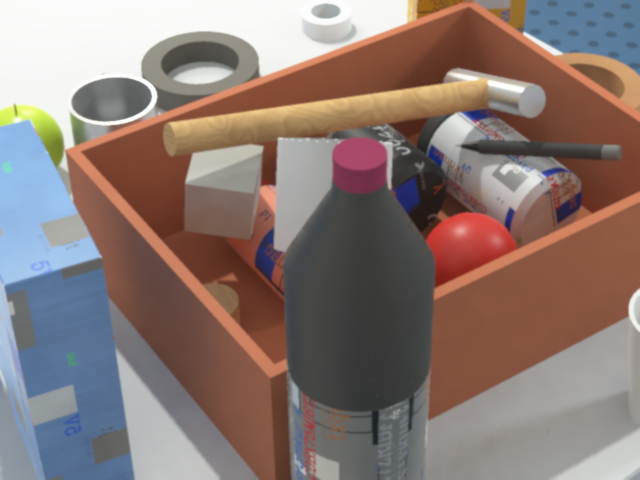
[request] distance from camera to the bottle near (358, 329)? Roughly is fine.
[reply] 31 inches
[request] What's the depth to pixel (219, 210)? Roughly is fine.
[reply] 42 inches
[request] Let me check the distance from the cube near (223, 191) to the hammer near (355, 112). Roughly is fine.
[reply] 5 inches
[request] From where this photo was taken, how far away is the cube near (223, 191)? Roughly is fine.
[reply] 42 inches
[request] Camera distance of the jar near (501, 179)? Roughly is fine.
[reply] 45 inches
